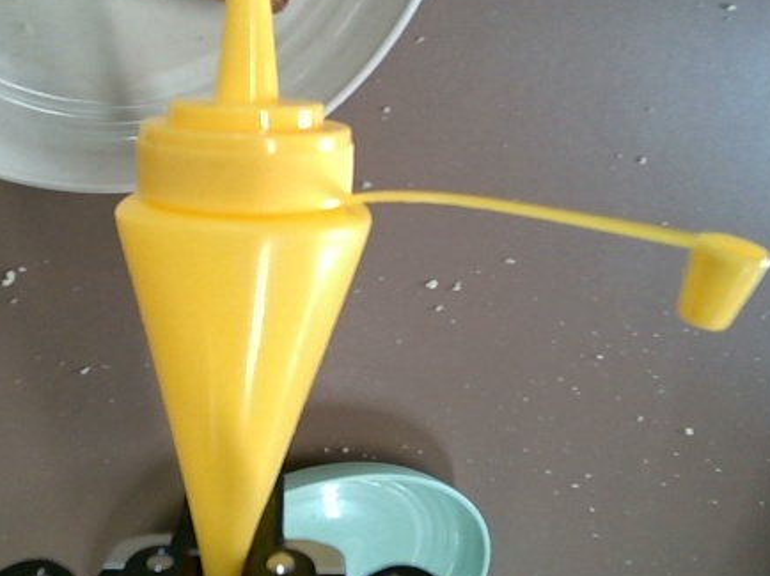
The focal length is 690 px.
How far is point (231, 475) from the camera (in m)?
0.120
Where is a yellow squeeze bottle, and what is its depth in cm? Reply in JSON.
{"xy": [240, 225], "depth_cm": 10.8}
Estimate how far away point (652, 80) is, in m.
0.284
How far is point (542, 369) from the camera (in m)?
0.351
